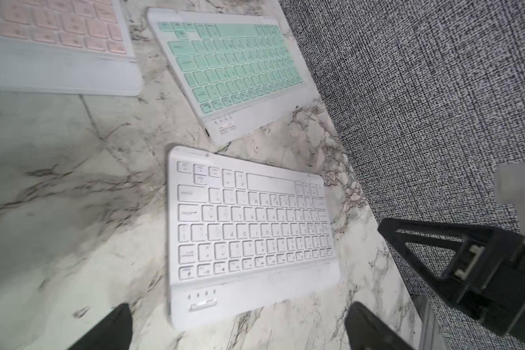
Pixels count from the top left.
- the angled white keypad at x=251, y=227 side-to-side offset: Right: 17 millimetres.
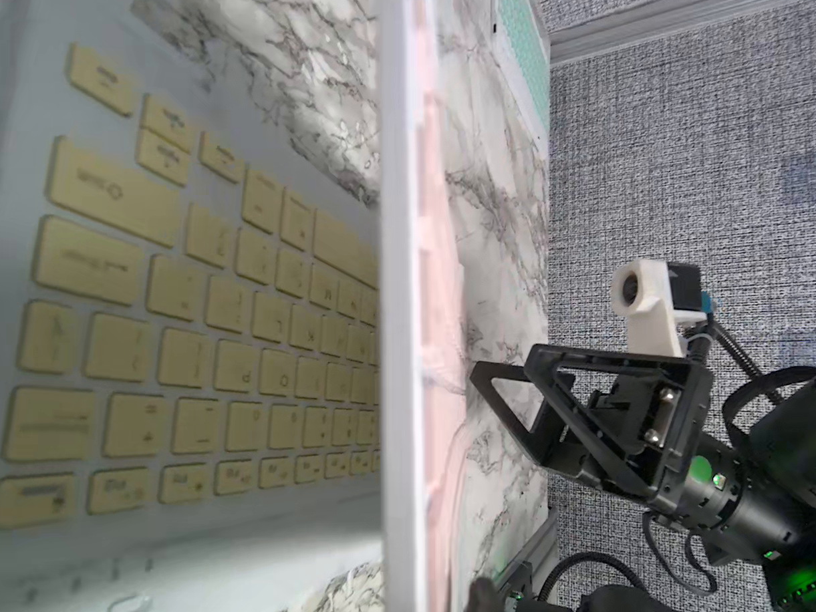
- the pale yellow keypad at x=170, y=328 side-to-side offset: Left: 80 millimetres.
